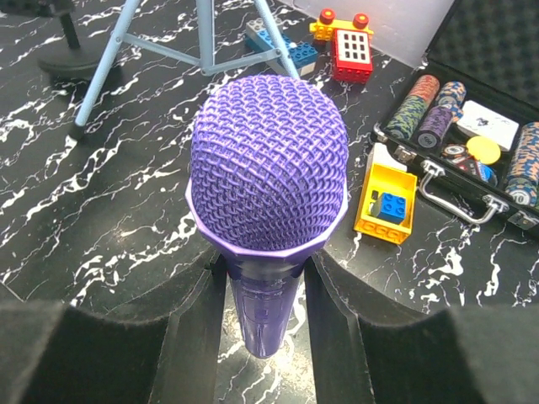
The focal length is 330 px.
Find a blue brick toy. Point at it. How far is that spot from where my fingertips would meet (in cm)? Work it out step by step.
Where the fingertips would meet: at (266, 249), depth ≈ 14.9 cm
Blue brick toy: at (390, 206), depth ≈ 41.6 cm
Ahead = object depth - fingertip depth = 41.6 - 14.9 = 26.7 cm
Right of the fingertips ≈ 15.3 cm
Down from the fingertips ≈ -1.8 cm
Distance = sqrt(ahead^2 + right^2 + down^2) = sqrt(26.7^2 + 15.3^2 + (-1.8)^2) = 30.8 cm
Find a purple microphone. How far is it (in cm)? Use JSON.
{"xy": [266, 191], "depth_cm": 7.7}
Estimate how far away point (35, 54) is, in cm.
54.4
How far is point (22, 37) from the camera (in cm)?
56.2
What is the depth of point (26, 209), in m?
0.404
